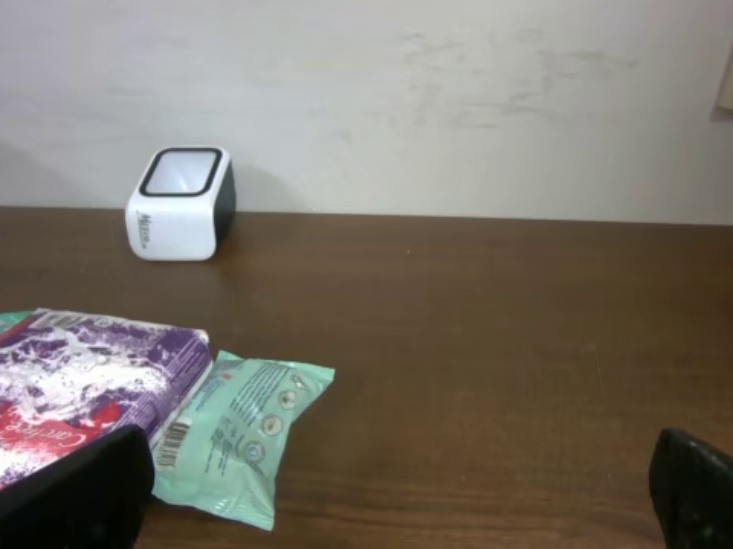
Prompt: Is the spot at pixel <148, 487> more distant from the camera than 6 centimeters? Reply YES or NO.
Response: YES

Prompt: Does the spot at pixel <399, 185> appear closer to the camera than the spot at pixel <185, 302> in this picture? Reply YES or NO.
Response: NO

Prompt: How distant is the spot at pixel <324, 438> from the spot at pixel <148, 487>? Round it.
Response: ~23 centimeters

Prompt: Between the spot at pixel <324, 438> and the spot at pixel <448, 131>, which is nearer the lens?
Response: the spot at pixel <324, 438>

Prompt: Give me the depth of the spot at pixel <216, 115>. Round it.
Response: ~59 centimeters

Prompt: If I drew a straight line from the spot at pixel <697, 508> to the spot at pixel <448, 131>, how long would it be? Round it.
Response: ~53 centimeters

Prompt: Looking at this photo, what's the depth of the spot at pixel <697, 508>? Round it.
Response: ~8 centimeters

